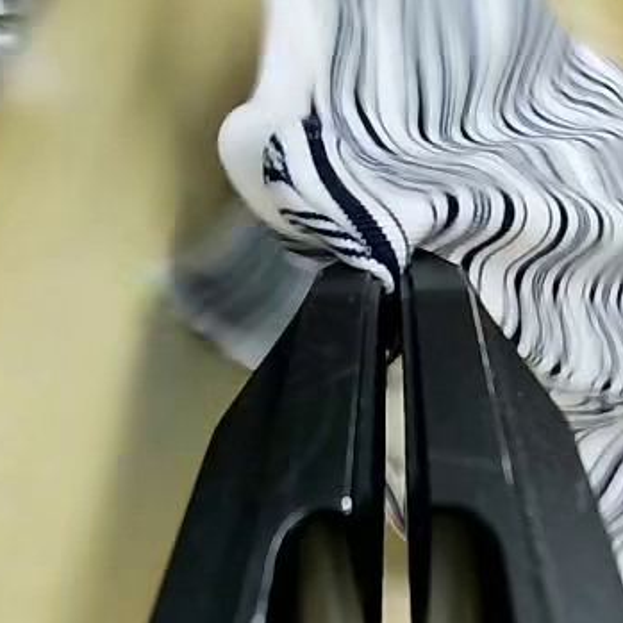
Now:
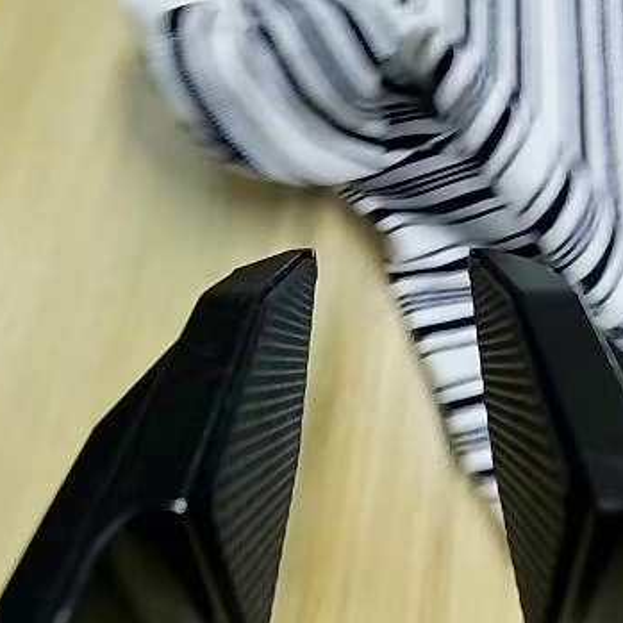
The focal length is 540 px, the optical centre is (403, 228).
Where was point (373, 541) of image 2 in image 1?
out of view
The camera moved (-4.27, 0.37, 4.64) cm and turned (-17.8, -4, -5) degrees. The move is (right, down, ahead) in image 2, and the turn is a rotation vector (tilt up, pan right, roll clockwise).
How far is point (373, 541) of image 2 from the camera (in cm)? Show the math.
Same point in image 1: out of view, so can't triangulate
Estimated depth ~ 13.7 cm
